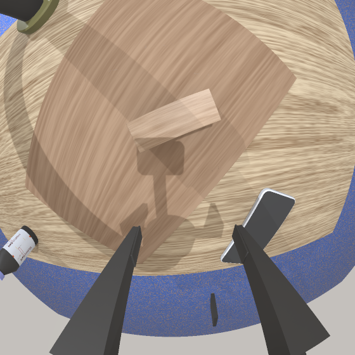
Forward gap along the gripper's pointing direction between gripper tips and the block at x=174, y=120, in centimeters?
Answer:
4.8 centimeters in the pointing direction.
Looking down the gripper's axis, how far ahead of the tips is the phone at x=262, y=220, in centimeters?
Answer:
7.1 centimeters from the fingertips.
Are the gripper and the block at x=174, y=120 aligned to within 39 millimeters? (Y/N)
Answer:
N
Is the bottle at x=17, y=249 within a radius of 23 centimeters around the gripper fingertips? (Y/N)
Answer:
N
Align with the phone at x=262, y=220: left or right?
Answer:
Right, judging by the image.
